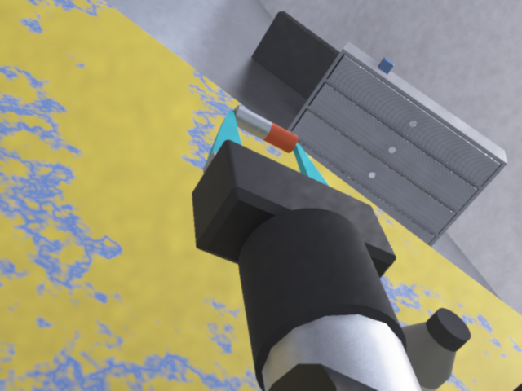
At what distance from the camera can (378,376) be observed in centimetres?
23.6

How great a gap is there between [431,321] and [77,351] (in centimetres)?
24.7

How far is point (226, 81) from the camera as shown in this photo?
3.386 m

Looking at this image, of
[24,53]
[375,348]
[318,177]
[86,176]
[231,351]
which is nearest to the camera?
[375,348]

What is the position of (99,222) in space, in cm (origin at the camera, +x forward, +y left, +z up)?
(52.0, 13.0, -2.2)

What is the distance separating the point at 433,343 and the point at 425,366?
17 mm

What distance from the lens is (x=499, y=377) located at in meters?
0.674

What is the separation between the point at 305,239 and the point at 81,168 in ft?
1.053

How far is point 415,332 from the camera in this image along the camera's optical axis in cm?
47.2

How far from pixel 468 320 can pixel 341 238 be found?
19.31 inches

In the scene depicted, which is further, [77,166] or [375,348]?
[77,166]

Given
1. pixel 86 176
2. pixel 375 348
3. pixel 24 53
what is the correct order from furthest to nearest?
1. pixel 24 53
2. pixel 86 176
3. pixel 375 348

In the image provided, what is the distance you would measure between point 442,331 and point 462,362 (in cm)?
22.6

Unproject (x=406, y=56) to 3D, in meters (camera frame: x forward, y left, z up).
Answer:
(3.800, -0.859, 0.820)

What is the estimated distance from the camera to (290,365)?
252mm

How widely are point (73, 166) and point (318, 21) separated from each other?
4.105 metres

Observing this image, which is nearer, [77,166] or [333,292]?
[333,292]

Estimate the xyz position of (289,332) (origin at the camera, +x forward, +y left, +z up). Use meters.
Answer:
(0.263, -0.012, -0.056)

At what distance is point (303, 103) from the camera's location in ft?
12.306

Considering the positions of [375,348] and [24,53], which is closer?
[375,348]

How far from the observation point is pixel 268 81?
12.223 ft

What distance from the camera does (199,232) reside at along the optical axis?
1.099 feet

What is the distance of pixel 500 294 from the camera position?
3.133 metres
